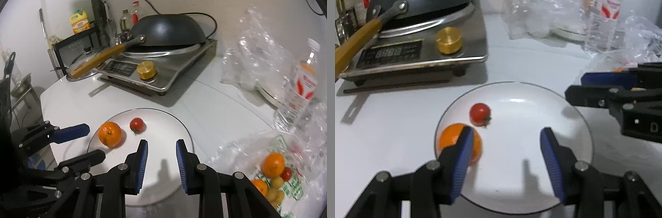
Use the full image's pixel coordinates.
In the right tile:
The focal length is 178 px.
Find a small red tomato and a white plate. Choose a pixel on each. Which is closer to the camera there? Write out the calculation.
Small red tomato: at (480, 114), depth ≈ 21.4 cm
White plate: at (516, 199), depth ≈ 14.8 cm
Comparison: 14.8 < 21.4
Closer: white plate
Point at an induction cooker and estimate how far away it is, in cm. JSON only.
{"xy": [420, 51], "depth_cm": 24.6}
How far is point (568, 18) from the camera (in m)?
0.389
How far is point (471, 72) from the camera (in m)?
0.328
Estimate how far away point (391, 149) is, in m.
0.188
